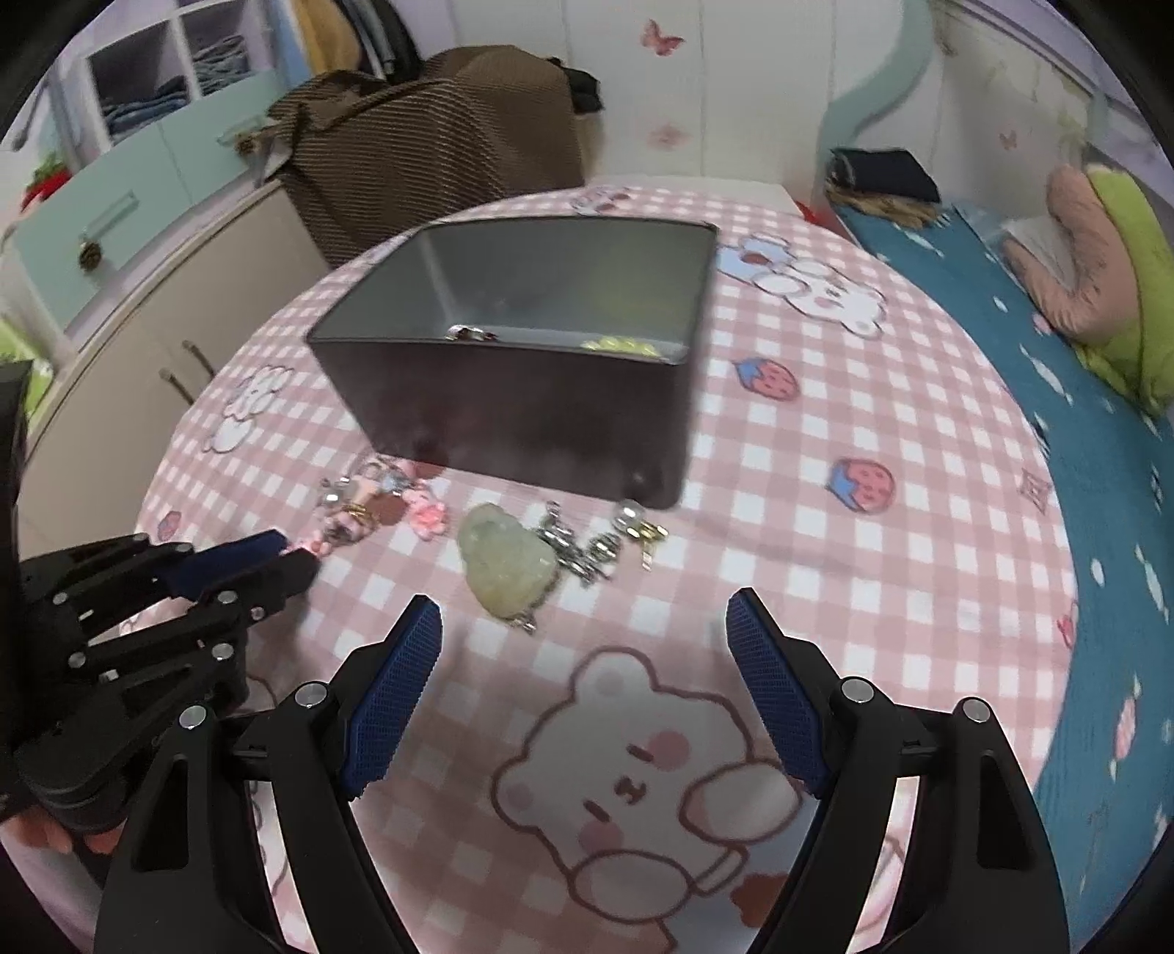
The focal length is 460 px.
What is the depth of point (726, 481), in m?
0.166
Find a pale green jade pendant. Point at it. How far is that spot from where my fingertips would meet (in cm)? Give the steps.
Where the fingertips would meet: pixel (582, 612), depth ≈ 12.9 cm
Pale green jade pendant: pixel (507, 569), depth ≈ 14.1 cm
Forward = object depth − fingertip depth = 14.1 − 12.9 = 1.2 cm
Right of the fingertips ≈ -2.4 cm
Down from the fingertips ≈ -1.1 cm
Total distance = √(forward² + right² + down²) = √(1.2² + (-2.4)² + (-1.1)²) = 2.9 cm
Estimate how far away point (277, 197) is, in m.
0.651
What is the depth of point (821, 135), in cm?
93.4
